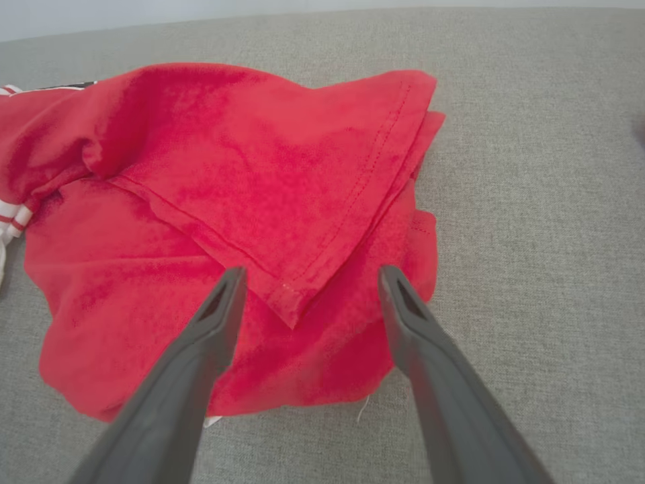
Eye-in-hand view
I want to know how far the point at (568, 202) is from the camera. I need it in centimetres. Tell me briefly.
I'd say 18.3 centimetres.
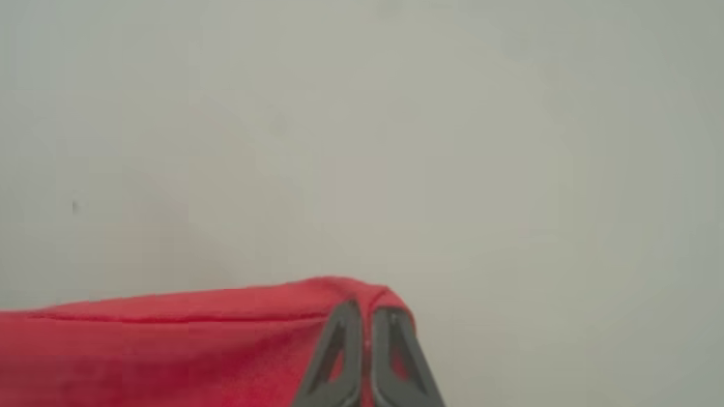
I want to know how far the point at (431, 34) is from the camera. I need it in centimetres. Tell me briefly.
I'd say 43.6 centimetres.
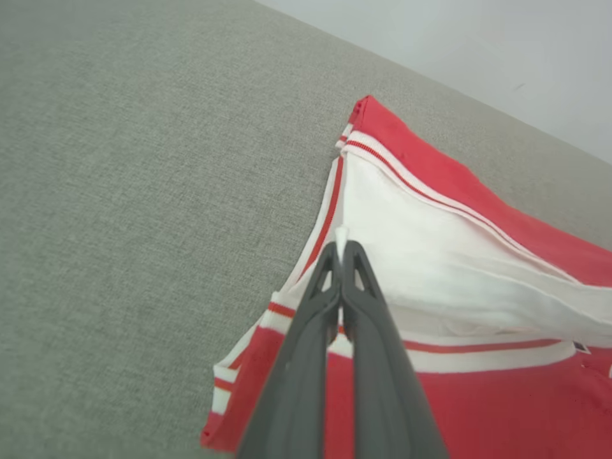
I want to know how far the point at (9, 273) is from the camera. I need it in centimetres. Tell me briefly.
I'd say 13.3 centimetres.
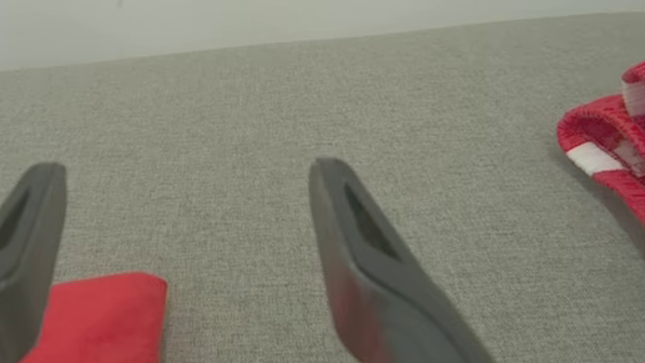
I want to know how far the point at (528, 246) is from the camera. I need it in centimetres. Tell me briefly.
I'd say 25.9 centimetres.
